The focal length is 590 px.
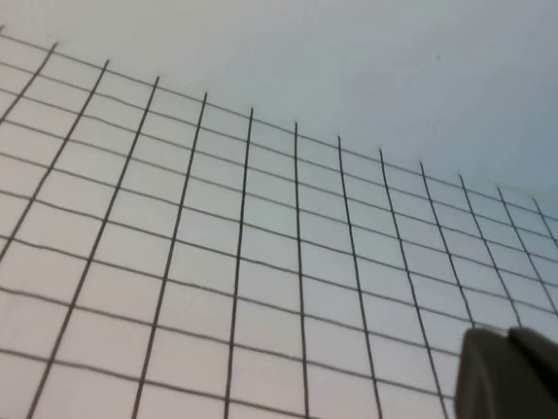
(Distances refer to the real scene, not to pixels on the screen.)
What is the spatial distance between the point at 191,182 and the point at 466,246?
0.26 m

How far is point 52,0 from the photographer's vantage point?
1.689ft

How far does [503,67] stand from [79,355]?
0.46 meters

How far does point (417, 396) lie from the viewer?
0.39 m

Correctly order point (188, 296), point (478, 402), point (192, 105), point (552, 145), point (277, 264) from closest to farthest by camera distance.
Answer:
point (478, 402), point (188, 296), point (277, 264), point (192, 105), point (552, 145)

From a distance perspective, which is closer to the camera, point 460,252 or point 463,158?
point 460,252

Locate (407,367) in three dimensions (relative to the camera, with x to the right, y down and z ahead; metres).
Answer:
(0.088, 0.109, 0.407)

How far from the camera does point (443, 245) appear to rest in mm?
533

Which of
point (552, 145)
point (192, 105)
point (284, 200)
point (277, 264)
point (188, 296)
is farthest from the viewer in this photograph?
point (552, 145)

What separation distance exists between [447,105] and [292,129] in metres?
0.16

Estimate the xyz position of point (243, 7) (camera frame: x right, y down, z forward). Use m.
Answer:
(-0.032, -0.181, 0.525)

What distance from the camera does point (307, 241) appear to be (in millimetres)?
465

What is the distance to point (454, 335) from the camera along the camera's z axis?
0.45 meters

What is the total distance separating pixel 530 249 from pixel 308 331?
29.6 cm

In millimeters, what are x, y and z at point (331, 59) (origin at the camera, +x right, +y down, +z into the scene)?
(50, -142, 557)

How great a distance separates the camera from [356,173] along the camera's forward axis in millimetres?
566

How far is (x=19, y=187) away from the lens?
0.39 m

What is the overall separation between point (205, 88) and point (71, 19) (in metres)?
0.13

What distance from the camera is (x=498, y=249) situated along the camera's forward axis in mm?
562

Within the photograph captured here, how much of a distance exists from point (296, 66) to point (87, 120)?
0.665ft

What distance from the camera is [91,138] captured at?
45.6 centimetres

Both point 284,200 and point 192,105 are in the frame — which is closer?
point 284,200

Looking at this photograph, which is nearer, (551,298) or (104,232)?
(104,232)
